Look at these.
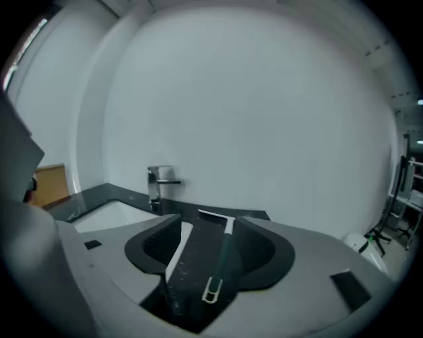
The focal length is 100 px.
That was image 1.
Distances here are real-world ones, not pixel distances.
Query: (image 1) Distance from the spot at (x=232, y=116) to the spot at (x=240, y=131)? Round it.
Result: Approximately 2in
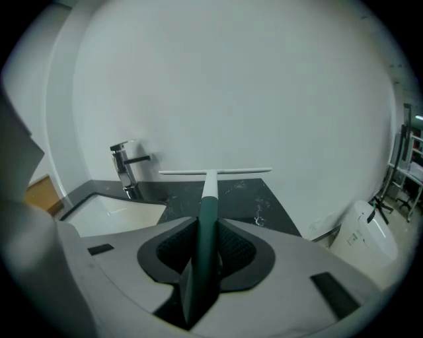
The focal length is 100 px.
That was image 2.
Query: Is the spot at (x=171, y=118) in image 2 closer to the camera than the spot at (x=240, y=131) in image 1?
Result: Yes
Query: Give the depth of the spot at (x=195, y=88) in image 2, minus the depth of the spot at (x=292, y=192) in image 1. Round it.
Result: -4in
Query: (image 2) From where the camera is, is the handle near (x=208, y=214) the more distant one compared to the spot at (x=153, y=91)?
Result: No
